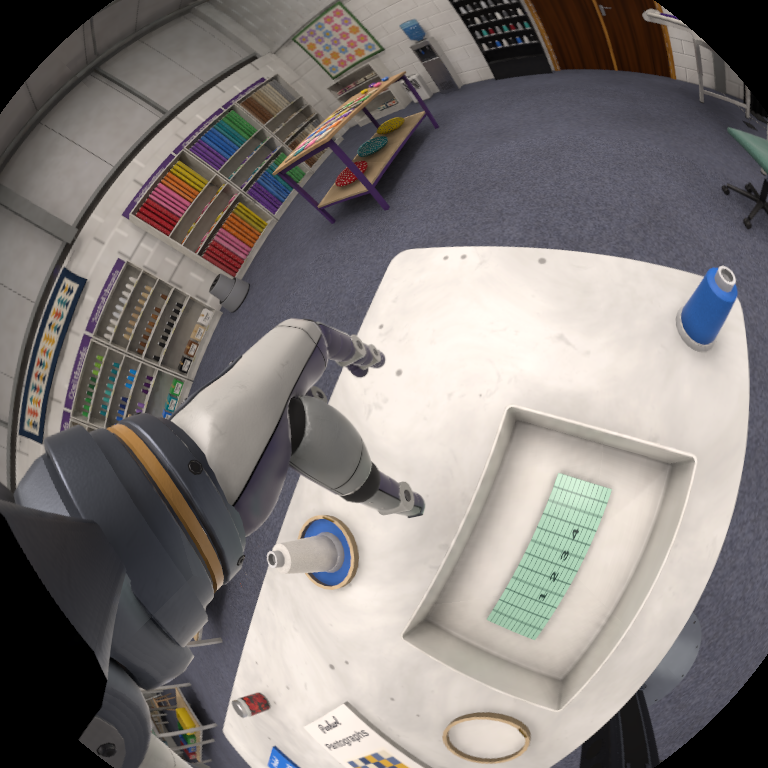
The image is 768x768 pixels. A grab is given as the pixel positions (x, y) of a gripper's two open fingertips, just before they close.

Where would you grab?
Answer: [[690, 278], [741, 313]]

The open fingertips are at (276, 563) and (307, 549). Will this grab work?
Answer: Yes

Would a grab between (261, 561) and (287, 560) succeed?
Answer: No

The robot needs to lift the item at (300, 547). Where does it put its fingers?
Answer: [[286, 529], [295, 584]]

